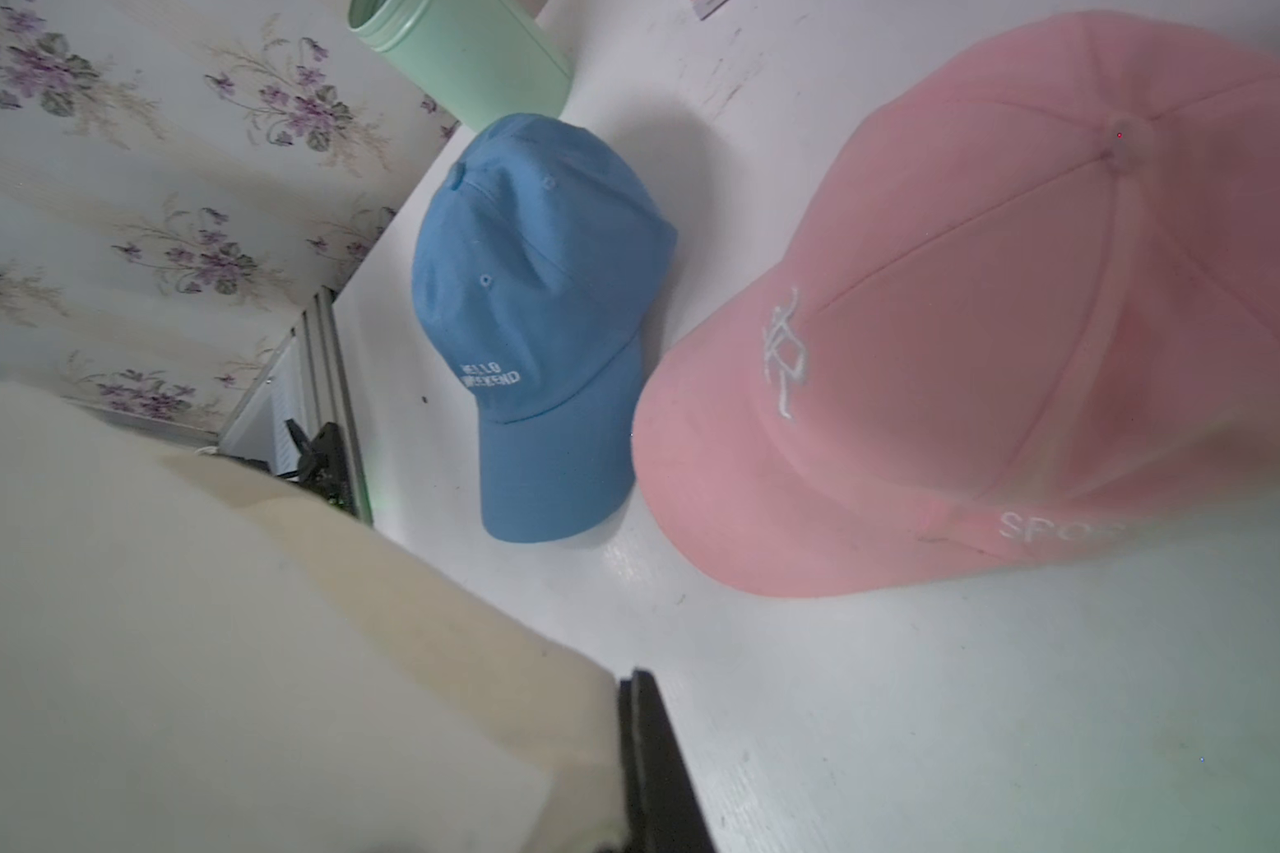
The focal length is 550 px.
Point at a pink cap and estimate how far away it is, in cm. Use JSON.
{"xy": [1046, 337], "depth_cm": 15.9}
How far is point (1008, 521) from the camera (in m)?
0.203
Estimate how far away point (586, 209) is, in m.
0.322
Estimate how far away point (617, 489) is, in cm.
34.5
